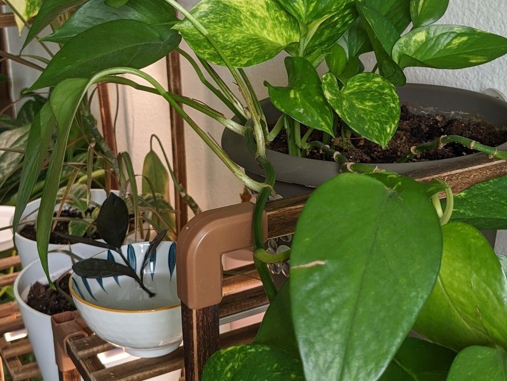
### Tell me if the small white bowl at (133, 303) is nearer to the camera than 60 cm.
No.

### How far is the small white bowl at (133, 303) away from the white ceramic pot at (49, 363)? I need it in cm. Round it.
23 cm.

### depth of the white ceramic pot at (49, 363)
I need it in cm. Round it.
123 cm.

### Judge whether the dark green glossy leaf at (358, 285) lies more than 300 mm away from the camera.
Yes.

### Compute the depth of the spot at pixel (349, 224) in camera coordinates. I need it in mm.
649 mm.

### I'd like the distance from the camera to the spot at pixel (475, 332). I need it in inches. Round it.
28 in.

